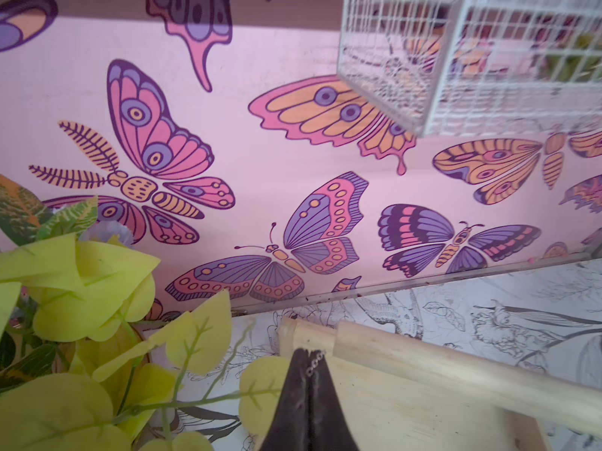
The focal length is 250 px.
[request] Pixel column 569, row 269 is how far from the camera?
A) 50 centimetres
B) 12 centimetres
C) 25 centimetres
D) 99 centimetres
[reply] A)
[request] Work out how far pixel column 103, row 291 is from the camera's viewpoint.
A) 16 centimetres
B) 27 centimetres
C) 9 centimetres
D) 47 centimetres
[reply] A)
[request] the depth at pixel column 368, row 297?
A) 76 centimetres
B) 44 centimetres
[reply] B)
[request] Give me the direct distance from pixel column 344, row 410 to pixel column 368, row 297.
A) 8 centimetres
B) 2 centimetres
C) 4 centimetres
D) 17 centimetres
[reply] D)
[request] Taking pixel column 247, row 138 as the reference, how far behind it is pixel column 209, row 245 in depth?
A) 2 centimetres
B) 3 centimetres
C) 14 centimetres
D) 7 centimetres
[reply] D)
